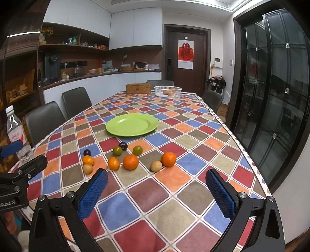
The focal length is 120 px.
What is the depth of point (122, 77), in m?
2.05
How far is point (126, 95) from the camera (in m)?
1.12
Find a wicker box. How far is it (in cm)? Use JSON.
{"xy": [138, 88], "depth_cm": 112.8}
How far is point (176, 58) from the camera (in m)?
2.16
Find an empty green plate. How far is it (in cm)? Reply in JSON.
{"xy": [132, 124], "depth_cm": 51.2}
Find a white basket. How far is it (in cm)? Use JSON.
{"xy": [167, 91], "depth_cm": 99.4}
